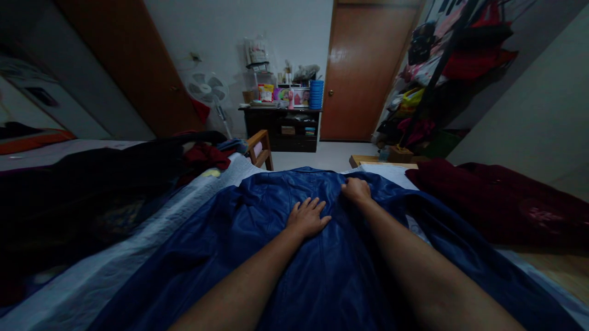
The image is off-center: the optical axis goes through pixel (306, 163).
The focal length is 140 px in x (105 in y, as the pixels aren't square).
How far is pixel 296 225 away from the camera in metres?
0.342

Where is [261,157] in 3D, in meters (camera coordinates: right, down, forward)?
(-0.294, -0.052, 0.926)

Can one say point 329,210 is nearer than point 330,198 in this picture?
Yes

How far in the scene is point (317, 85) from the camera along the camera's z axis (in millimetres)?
1423

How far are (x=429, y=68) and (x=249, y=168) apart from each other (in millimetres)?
1730

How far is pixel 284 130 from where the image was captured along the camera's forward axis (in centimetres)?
174.1

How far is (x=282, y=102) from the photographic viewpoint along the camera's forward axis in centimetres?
151.6

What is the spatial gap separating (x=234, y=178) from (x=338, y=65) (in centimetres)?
216.5

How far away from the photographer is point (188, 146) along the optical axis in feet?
1.429

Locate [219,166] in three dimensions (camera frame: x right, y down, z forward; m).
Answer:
(-0.290, 0.013, 0.475)

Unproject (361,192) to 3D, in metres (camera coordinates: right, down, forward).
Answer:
(0.150, 0.105, 0.390)

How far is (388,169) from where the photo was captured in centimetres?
62.3

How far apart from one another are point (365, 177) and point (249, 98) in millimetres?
1725

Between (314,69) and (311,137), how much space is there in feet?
3.123

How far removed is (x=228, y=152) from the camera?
1.827 ft

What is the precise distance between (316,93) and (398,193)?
148.5cm

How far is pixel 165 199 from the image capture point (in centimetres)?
33.2

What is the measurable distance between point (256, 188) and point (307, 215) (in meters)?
0.232

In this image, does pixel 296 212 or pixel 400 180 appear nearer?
pixel 296 212

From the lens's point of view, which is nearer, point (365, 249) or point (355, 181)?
point (365, 249)

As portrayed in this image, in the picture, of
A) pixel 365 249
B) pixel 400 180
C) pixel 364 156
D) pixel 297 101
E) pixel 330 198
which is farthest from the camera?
pixel 297 101

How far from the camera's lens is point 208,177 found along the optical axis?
1.393 ft

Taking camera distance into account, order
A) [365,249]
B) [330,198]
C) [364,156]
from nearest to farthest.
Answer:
[365,249], [330,198], [364,156]
